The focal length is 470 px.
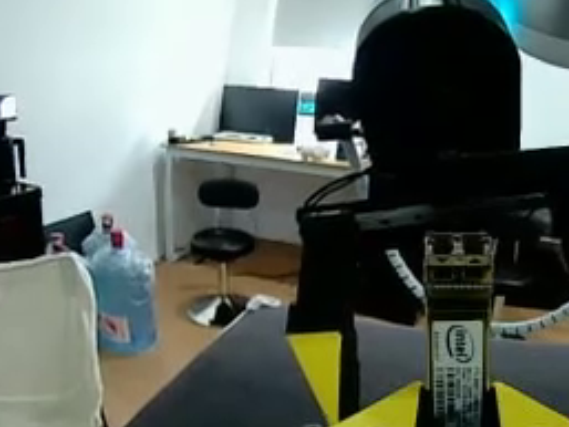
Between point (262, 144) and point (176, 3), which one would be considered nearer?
point (176, 3)

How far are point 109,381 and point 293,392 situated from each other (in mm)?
1511

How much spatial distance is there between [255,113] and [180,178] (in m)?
0.693

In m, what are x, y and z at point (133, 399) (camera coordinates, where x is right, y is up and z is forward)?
(-0.609, -0.659, 1.590)

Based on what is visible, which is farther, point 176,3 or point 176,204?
point 176,204

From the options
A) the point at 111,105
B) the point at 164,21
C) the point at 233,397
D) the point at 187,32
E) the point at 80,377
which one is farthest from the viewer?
the point at 187,32

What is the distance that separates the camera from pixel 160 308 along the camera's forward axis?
2312mm

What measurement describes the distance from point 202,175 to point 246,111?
54.2 cm

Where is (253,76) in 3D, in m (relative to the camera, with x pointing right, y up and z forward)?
(-0.258, 0.946, 3.211)

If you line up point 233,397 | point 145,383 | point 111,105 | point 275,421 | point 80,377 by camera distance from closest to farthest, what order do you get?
point 275,421
point 233,397
point 80,377
point 145,383
point 111,105

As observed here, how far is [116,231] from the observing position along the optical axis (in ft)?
6.202

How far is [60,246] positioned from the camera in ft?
5.840

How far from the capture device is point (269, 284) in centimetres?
264.4

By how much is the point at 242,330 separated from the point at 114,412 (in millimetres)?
1241

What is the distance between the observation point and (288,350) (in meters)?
0.528

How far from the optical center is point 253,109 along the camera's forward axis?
3.185 m

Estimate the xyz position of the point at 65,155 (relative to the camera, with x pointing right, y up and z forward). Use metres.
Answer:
(-1.117, 0.265, 2.125)

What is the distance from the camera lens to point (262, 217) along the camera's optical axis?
3.252 meters

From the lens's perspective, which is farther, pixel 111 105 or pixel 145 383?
pixel 111 105

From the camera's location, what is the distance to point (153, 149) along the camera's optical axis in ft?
8.981

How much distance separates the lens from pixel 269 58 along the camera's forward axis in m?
3.157

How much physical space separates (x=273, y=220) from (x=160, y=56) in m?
1.325

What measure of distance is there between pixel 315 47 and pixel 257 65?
44.0 centimetres
